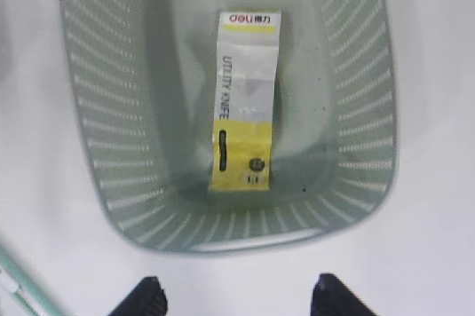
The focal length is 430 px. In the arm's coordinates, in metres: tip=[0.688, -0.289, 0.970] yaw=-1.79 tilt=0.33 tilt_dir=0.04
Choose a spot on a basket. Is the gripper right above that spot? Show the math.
Basket: pixel (142, 55)
Going straight down, the gripper lands at: (251, 210)
Error right in the image ≈ -0.075 m
Error up in the image ≈ 0.102 m
Image right, in the arm's axes = (cos(yaw), sin(yaw)) = (cos(-1.79), sin(-1.79)) = (-0.217, -0.976)
Image up, in the arm's axes = (-sin(yaw), cos(yaw)) = (0.976, -0.217)
Move = error right · image right + error up · image up = -0.075 · (-0.217, -0.976) + 0.102 · (0.976, -0.217) = (0.116, 0.051) m
New position = tip + move = (0.688, -0.289) + (0.116, 0.051) = (0.804, -0.238) m
Length of the move = √(0.116² + 0.051²) = 0.127 m
Lined up (within 0.02 m)? 0.127 ≥ 0.02, so no
